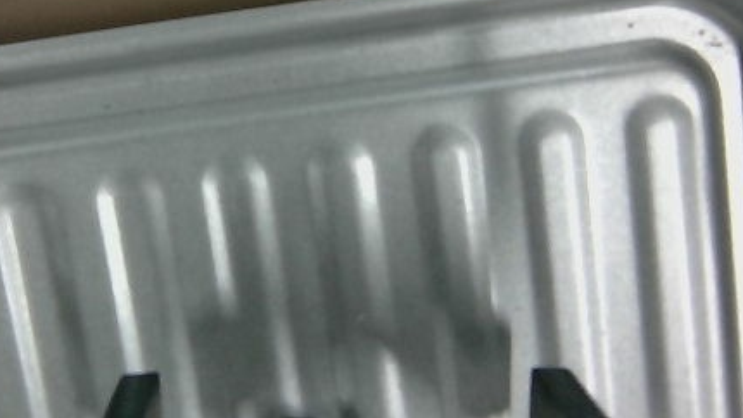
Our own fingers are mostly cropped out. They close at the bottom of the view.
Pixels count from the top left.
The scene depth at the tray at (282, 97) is 6 inches.
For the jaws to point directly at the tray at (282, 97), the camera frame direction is up.
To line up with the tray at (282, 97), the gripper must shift left.
